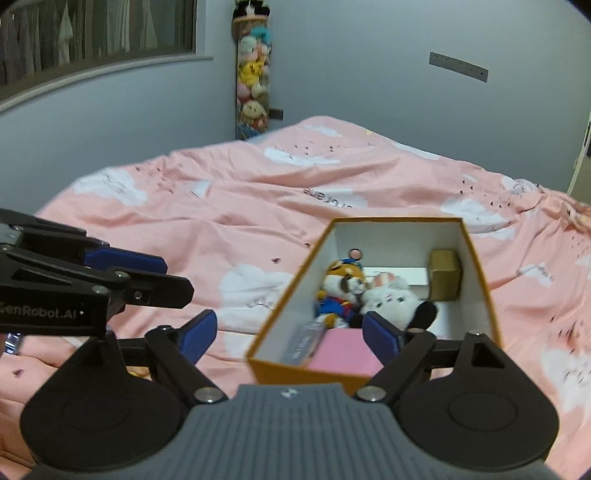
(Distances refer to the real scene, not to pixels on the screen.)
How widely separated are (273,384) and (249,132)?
7.076 feet

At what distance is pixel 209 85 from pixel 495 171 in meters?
2.15

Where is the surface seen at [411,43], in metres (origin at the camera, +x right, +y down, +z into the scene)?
(0.829, -1.397, 1.376)

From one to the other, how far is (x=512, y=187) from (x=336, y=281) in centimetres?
97.1

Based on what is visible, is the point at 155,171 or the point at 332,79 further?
the point at 332,79

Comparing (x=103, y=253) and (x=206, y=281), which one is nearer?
(x=103, y=253)

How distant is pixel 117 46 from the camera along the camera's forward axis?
0.99m

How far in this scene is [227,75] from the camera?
5.932 ft

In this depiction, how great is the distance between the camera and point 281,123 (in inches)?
85.94

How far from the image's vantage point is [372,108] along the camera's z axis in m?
1.78

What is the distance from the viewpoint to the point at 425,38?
1307 millimetres

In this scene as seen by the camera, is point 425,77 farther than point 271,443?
Yes

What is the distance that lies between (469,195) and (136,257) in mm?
765

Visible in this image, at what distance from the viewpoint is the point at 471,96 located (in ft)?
4.51

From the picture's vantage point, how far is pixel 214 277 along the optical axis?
429mm

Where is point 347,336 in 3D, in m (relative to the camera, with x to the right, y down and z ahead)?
(0.065, 0.101, 0.298)

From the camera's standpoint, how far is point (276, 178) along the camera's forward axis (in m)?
0.66

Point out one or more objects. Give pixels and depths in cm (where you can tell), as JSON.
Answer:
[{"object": "black ear", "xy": [423, 315], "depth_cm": 30.3}, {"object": "open orange box", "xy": [373, 373]}]
